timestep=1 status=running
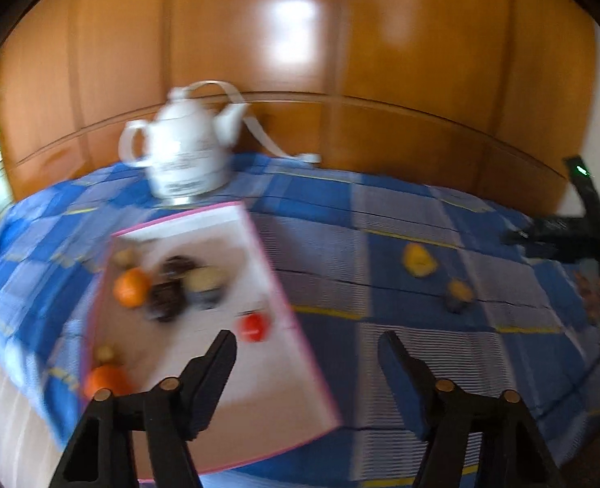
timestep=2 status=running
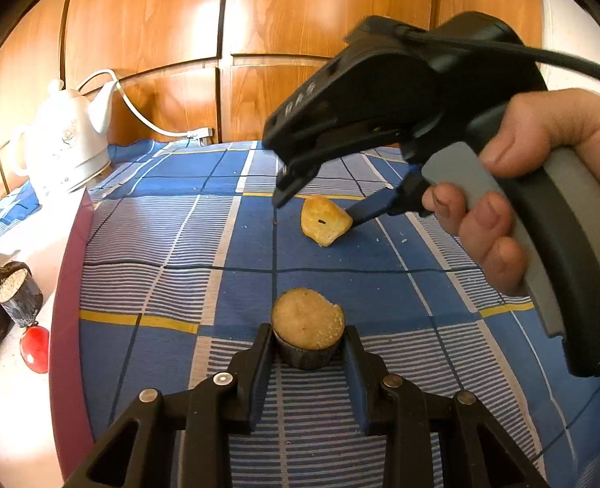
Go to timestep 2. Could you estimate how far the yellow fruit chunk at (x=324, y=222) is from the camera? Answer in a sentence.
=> The estimated depth of the yellow fruit chunk at (x=324, y=222) from the camera is 179 mm.
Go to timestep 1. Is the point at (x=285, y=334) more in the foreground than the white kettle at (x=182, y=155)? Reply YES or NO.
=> YES
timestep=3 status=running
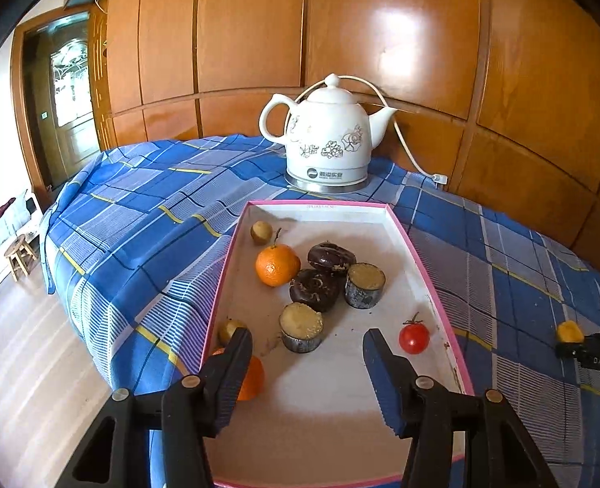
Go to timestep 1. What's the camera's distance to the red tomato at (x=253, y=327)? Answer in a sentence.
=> In camera coordinates, the red tomato at (x=253, y=327) has a depth of 190 mm.
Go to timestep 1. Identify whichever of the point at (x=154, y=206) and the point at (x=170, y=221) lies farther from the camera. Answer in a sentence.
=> Between the point at (x=154, y=206) and the point at (x=170, y=221), the object deeper in the scene is the point at (x=154, y=206).
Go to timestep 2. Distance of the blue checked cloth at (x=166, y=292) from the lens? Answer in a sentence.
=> The picture puts the blue checked cloth at (x=166, y=292) at a depth of 134 mm.
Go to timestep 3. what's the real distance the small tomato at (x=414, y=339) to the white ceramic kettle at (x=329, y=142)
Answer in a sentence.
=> Between the small tomato at (x=414, y=339) and the white ceramic kettle at (x=329, y=142), the distance is 297 mm.
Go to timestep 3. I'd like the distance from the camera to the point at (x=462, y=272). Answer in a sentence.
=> The z-distance from the camera to the point at (x=462, y=272) is 266 mm.
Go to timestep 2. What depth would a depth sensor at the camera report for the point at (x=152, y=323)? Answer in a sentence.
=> The camera depth at the point at (x=152, y=323) is 114 mm.
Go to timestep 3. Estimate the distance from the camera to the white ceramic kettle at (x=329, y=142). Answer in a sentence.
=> The picture puts the white ceramic kettle at (x=329, y=142) at a depth of 356 mm.
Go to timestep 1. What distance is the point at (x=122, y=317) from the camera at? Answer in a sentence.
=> The picture puts the point at (x=122, y=317) at a depth of 207 mm.
